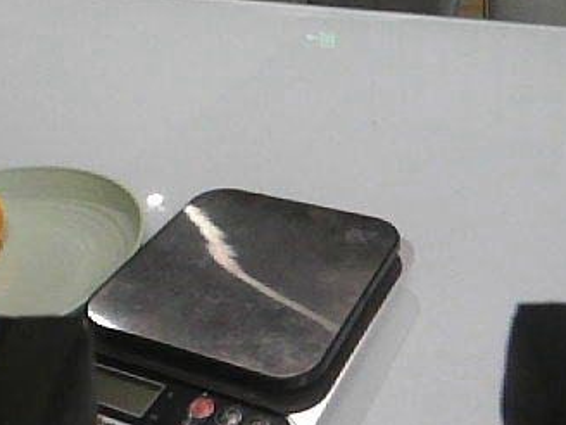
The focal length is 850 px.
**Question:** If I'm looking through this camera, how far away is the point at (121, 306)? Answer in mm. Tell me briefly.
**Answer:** The range from the camera to the point at (121, 306) is 448 millimeters.

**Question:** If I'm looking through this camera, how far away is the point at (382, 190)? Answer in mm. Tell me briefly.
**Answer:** The range from the camera to the point at (382, 190) is 602 millimeters.

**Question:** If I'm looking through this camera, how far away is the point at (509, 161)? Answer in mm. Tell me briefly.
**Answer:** The range from the camera to the point at (509, 161) is 627 millimeters.

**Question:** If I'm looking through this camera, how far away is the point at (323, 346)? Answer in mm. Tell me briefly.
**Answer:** The range from the camera to the point at (323, 346) is 410 millimeters.

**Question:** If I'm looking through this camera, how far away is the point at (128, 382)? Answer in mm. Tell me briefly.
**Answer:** The range from the camera to the point at (128, 382) is 419 millimeters.

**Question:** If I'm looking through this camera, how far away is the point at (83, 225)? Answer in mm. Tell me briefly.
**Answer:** The range from the camera to the point at (83, 225) is 569 millimeters.

